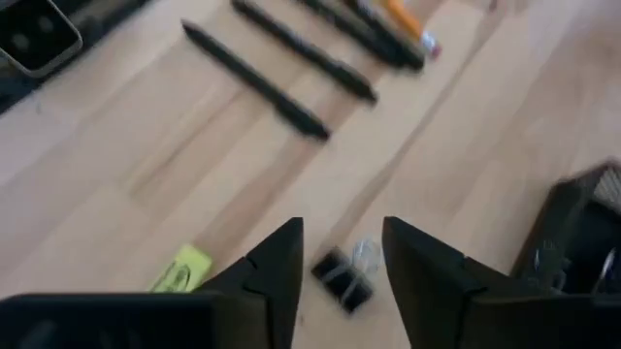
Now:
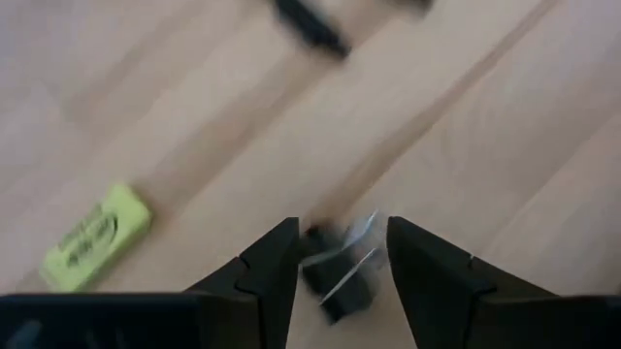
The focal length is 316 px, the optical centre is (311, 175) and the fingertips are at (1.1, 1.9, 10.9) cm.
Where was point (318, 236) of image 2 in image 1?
[328, 259]
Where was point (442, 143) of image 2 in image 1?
[395, 191]
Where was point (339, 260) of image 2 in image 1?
[347, 272]
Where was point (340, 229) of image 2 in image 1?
[342, 254]
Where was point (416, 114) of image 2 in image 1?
[377, 173]
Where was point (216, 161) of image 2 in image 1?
[250, 220]
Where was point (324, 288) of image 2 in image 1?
[342, 292]
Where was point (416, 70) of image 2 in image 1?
[374, 143]
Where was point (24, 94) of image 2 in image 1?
[93, 187]
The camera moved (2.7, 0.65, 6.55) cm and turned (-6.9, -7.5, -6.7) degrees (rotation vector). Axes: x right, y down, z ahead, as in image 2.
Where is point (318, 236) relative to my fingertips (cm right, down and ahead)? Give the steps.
Match in image 1: (328, 259)
Lens distortion: small
Corrected for the turn = (328, 259) rotated by (6.9, 7.5, 6.7) degrees = (361, 224)
Parallax in x = 361 - 318 = 43 px
Pixels from centre = 361 - 311 = 50 px
Depth = (focal length * move right - pixels from centre * move ahead) / parallax = (316 * 2.7 - 50 * 6.55) / 43 = (853.2 - 327.5) / 43 = 525.7 / 43 = 12.2 cm
Right of the camera = (x - centre x) * depth / focal length = (318 - 311) * 12.2 / 316 = 0.3 cm
Down from the camera = (y - centre y) * depth / focal length = (236 - 175) * 12.2 / 316 = 2.4 cm
From the fingertips = (right, down, depth) - fingertips = (0.3, 2.4, 12.2) - (1.1, 1.9, 10.9) = (-0.8, 0.5, 1.3) cm
Would the fingertips close on that exact spot? maybe
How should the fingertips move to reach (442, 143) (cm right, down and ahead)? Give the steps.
Match in image 1: (395, 191)
Lens distortion: small
Corrected for the turn = (395, 191) rotated by (6.9, 7.5, 6.7) degrees = (441, 165)
Parallax in y = 165 - 143 = 22 px
Pixels from centre = 165 - 175 = -10 px
Depth = (focal length * move down - pixels from centre * move ahead) / parallax = (316 * 0.65 - (-10) * 6.55) / 22 = (205.4 - (-65.5)) / 22 = 270.9 / 22 = 12.3 cm
Right of the camera = (x - centre x) * depth / focal length = (442 - 311) * 12.3 / 316 = 5.1 cm
Down from the camera = (y - centre y) * depth / focal length = (143 - 175) * 12.3 / 316 = -1.2 cm
From the fingertips = (right, down, depth) - fingertips = (5.1, -1.2, 12.3) - (1.1, 1.9, 10.9) = (4.0, -3.1, 1.4) cm
Would the fingertips close on that exact spot? no
